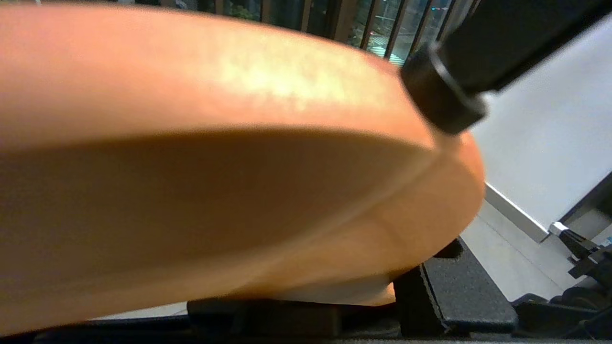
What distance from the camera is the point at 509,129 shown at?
1.470 m

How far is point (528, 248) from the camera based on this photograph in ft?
4.846

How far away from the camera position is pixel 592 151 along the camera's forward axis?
122.0 cm

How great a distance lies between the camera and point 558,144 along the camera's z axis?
1316mm

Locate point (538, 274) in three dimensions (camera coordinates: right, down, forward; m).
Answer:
(1.008, 0.445, 1.374)

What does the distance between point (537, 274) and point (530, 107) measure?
0.735 metres

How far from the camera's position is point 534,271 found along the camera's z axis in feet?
4.536

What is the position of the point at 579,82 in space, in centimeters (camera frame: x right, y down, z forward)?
(103.4, -34.9, 120.3)

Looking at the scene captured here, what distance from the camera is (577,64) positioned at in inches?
47.06

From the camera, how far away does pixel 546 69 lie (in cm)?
127.5

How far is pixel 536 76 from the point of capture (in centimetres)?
131.0

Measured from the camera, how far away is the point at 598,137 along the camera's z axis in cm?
119.6

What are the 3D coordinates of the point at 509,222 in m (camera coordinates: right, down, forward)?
(1.007, 0.244, 1.575)
